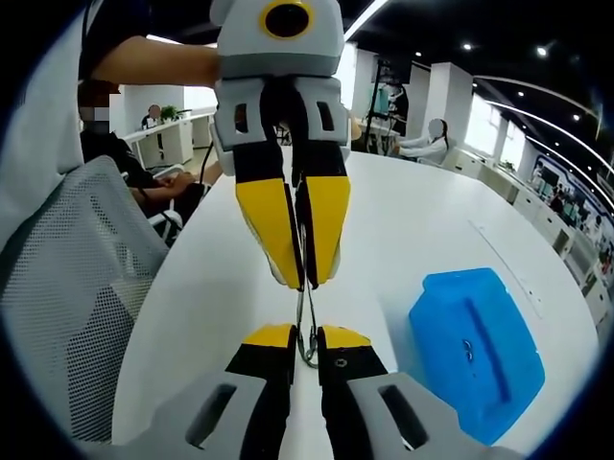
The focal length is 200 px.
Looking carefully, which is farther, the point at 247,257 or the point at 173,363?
the point at 247,257

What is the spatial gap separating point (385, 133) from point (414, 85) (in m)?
2.858

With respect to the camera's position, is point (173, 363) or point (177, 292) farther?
point (177, 292)

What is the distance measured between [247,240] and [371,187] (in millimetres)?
308

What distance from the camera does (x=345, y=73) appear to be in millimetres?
3095

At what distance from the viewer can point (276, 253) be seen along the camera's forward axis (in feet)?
0.259

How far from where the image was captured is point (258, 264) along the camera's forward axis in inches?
8.74

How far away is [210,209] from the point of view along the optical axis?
1.008 feet

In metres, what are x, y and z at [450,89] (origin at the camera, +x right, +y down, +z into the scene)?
(2.741, -2.814, 2.419)

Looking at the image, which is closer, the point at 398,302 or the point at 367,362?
the point at 367,362

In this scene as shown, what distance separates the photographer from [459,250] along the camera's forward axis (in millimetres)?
275

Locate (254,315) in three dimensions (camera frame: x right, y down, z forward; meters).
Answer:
(-0.050, 0.074, 0.171)

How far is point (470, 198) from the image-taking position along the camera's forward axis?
0.499 meters

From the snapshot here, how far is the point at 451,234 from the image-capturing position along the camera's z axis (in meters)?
0.313

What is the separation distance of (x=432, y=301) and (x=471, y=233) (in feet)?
1.002

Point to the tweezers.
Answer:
[305, 307]

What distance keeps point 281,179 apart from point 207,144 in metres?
4.317

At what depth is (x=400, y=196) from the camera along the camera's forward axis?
413 mm
